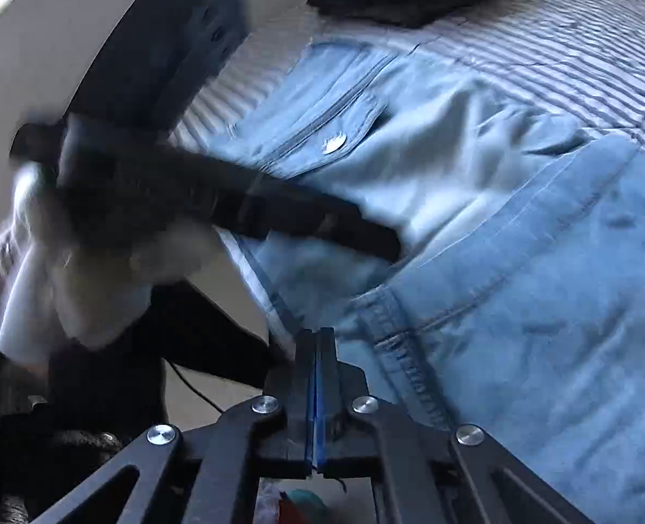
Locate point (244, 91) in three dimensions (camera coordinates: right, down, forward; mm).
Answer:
(-105, -233, 407)

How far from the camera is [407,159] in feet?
0.744

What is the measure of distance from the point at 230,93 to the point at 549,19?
471mm

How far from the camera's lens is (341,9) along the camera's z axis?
386mm

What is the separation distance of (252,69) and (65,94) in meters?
0.417

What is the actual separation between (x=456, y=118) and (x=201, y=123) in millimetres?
335

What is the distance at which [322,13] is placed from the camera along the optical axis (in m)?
0.420

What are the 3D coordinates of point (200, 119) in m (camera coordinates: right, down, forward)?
(-0.171, -0.199, 0.416)

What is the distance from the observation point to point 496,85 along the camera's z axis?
24.5 cm

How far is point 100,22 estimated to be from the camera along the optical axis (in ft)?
1.341

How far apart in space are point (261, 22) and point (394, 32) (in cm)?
38.4

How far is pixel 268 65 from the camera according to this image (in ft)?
1.396

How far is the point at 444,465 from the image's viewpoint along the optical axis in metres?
0.065

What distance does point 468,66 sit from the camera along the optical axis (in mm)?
272

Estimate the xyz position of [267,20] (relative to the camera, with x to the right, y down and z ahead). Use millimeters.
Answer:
(-115, -519, 575)

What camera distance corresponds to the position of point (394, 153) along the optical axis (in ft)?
0.755
